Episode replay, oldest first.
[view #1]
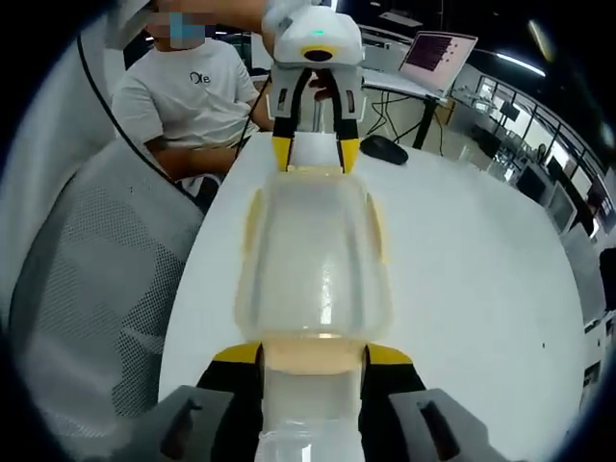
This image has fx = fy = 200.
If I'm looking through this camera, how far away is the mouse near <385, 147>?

around 345 millimeters

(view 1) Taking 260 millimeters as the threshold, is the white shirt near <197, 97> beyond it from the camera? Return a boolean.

true

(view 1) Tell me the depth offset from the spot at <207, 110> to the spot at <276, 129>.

around -281 millimeters

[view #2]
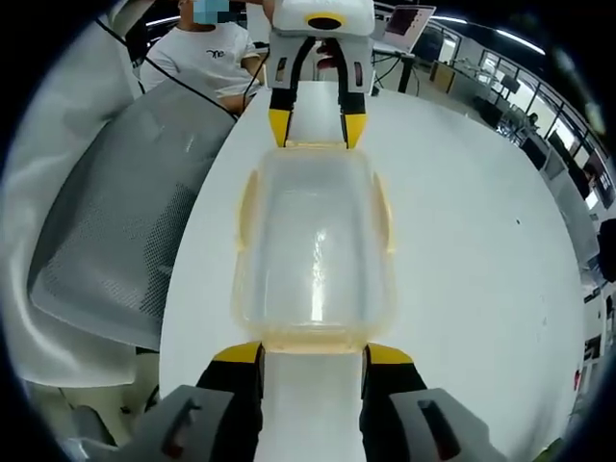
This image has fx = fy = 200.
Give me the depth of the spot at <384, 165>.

around 282 millimeters

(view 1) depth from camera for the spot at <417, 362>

around 160 millimeters

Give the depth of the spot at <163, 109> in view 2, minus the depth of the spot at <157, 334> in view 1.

38 millimeters

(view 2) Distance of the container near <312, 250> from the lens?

around 214 millimeters

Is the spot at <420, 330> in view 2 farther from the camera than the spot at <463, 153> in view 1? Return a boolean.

false

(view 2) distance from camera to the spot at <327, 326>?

around 175 millimeters

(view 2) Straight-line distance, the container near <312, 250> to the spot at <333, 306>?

around 62 millimeters

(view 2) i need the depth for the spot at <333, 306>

around 189 millimeters

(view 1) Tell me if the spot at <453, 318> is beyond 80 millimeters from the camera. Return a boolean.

true

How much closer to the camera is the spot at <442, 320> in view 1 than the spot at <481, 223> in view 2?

57 millimeters

